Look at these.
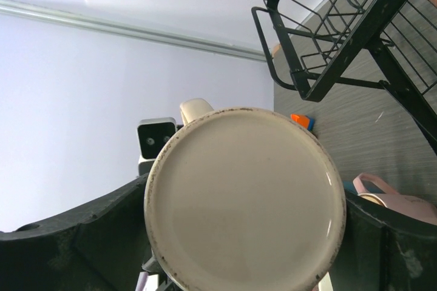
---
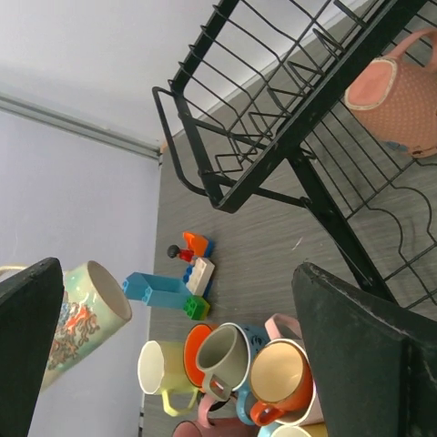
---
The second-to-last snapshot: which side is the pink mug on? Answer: Right.
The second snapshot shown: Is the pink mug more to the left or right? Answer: Right.
